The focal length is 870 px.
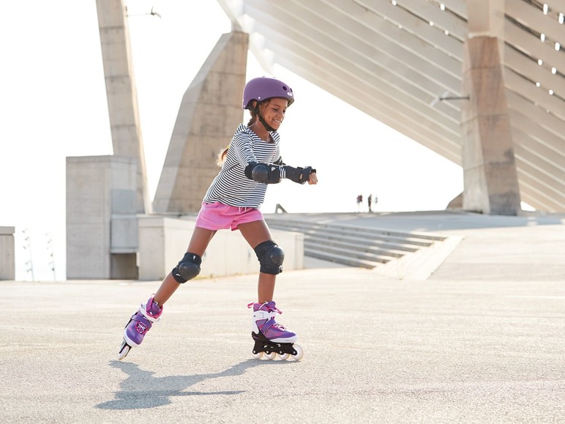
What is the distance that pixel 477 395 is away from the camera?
3.03 metres

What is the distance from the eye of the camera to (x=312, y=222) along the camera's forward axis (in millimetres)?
30359

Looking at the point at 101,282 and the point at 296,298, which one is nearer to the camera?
the point at 296,298

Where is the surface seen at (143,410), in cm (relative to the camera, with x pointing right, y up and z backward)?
(-45, -64, -279)

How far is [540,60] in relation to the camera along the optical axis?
1572 inches

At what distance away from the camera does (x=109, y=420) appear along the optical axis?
2.62 m

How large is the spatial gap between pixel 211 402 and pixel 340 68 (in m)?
52.2

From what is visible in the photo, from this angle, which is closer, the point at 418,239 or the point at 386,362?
the point at 386,362

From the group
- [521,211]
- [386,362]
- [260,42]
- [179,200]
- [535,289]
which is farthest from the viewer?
[260,42]

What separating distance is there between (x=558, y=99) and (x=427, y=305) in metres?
36.8

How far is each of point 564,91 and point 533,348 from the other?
3690 cm

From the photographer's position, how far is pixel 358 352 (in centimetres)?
425

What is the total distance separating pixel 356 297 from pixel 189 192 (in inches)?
1339

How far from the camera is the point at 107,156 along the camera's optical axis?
64.5ft

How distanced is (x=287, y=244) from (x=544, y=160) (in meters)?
35.4

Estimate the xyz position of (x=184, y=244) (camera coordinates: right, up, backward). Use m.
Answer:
(-1.64, -0.54, -14.51)

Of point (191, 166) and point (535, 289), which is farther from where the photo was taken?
point (191, 166)

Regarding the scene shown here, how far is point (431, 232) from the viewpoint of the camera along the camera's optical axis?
22906 mm

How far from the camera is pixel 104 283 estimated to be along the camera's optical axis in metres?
12.6

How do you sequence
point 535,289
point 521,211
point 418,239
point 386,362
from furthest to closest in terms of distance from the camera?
point 521,211 → point 418,239 → point 535,289 → point 386,362

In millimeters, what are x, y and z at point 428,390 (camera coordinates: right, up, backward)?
(526, -643, -3129)

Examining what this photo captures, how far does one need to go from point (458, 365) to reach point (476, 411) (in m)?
1.06

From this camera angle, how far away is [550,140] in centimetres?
4606
